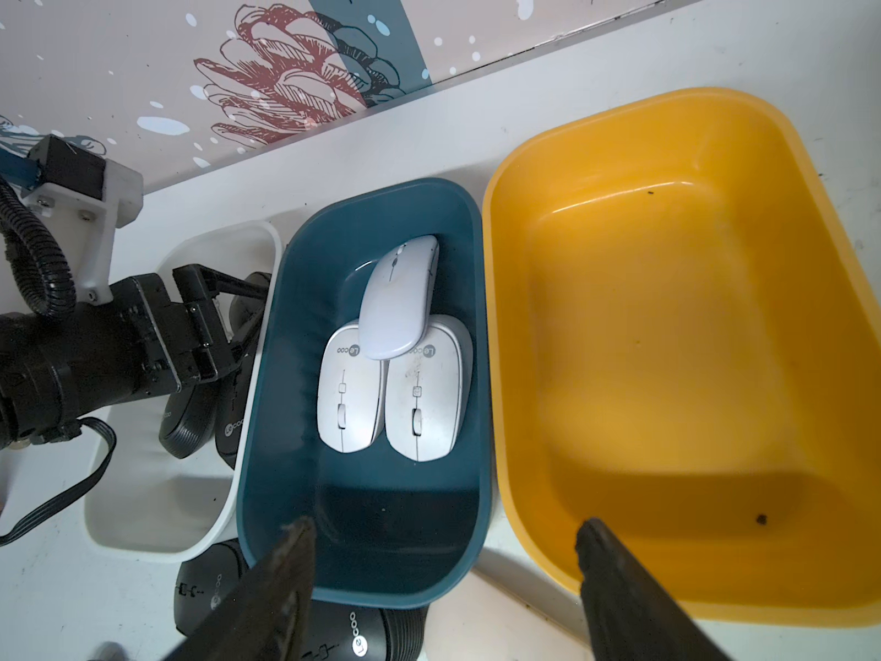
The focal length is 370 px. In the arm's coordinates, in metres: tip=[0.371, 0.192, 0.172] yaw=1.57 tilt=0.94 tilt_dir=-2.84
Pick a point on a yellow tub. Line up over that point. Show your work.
Yellow tub: at (708, 405)
Spot straight below the gripper: (522, 523)
Error right in the picture ≈ 0.100 m
Error up in the picture ≈ 0.058 m
Picture right, in the arm's axes = (cos(yaw), sin(yaw)) = (cos(1.57), sin(1.57)) = (0.001, 1.000)
Picture up, in the arm's axes = (-sin(yaw), cos(yaw)) = (-1.000, 0.001)
Move = error right × picture right + error up × picture up = 0.100 × (0.001, 1.000) + 0.058 × (-1.000, 0.001) = (-0.058, 0.100) m
Goal = tip + move = (0.371, 0.192) + (-0.058, 0.100) = (0.313, 0.292) m
Distance to move = √((-0.058)² + 0.100²) = 0.116 m
Lined up before the move (within 0.02 m)? 0.116 ≥ 0.02, so no
